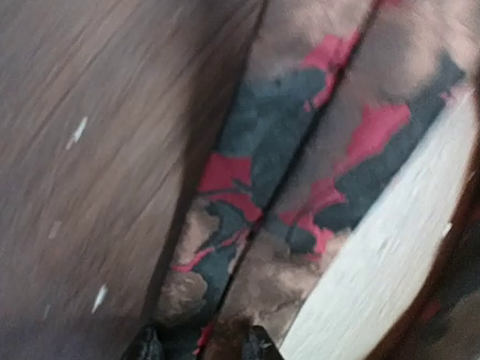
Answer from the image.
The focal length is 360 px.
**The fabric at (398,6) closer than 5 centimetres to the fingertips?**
No

